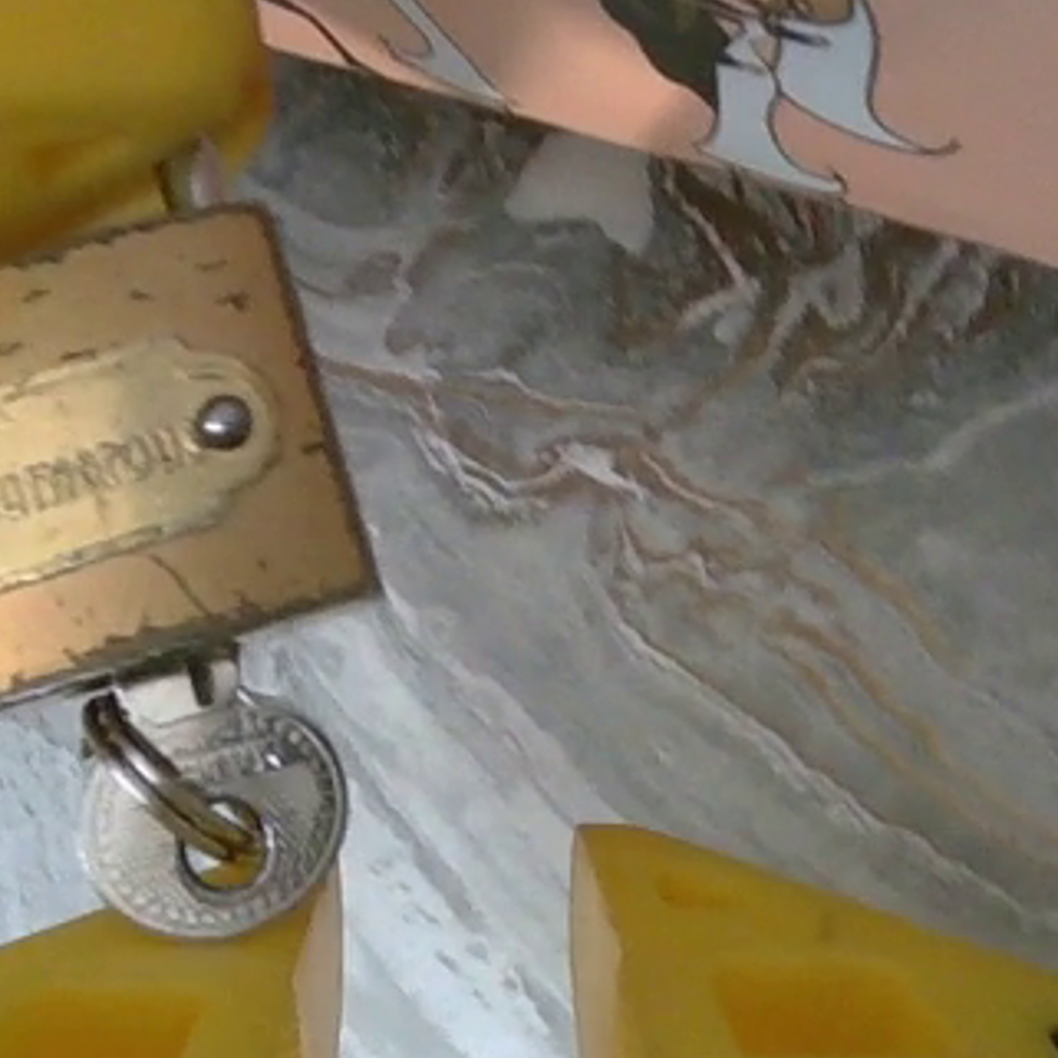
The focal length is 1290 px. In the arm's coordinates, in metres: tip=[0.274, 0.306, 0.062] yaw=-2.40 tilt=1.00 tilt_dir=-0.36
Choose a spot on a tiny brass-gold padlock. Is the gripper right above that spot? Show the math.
Tiny brass-gold padlock: at (84, 440)
Spot straight below the gripper: (457, 897)
Gap right in the picture ~ 0.000 m
Gap up in the picture ~ 0.024 m
Picture right, in the arm's axes = (cos(yaw), sin(yaw)) = (cos(-2.40), sin(-2.40)) = (-0.737, -0.675)
Picture up, in the arm's axes = (-sin(yaw), cos(yaw)) = (0.675, -0.737)
Move = gap right * picture right + gap up * picture up = 0.000 * (-0.737, -0.675) + 0.024 * (0.675, -0.737) = (0.016, -0.018) m
Goal = tip + move = (0.274, 0.306) + (0.016, -0.018) = (0.290, 0.288) m
Distance to move = sqrt(0.016**2 + (-0.018)**2) = 0.024 m
Lined up (within 0.02 m)? 0.024 >= 0.02, so no
